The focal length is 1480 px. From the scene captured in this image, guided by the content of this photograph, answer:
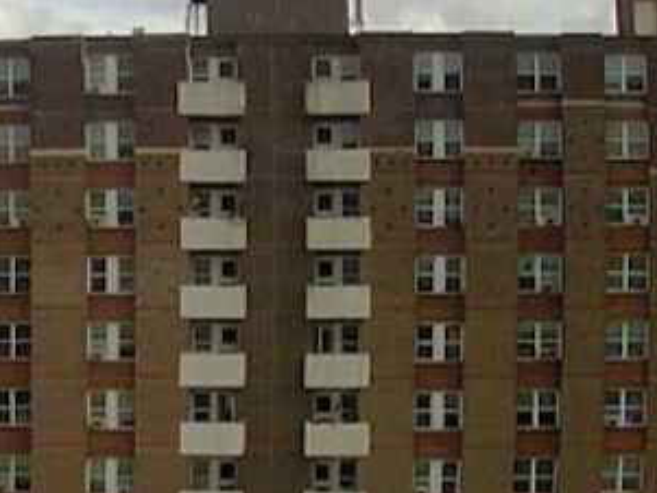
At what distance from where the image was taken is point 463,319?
44.2m

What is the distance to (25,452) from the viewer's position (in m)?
44.3

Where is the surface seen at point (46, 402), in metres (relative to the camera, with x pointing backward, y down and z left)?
(-43.95, 4.68, 8.45)

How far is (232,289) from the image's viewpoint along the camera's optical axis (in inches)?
1718

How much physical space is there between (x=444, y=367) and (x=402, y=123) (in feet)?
24.2

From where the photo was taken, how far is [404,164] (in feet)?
144

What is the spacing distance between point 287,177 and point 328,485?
9.27 metres

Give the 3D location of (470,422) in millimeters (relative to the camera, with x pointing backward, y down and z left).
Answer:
(-44286, 5242, -4224)

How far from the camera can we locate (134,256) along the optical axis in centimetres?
4389

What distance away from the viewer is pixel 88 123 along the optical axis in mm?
44021

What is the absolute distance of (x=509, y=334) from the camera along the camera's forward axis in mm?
44270

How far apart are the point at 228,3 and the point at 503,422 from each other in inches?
611

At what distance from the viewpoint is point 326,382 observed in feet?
143

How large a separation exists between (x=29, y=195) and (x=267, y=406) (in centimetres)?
954

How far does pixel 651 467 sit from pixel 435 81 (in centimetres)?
1333

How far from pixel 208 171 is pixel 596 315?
12.3 meters

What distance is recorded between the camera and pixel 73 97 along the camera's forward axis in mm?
44019

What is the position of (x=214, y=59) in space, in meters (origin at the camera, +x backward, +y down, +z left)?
(-44.13, -5.56, 3.38)
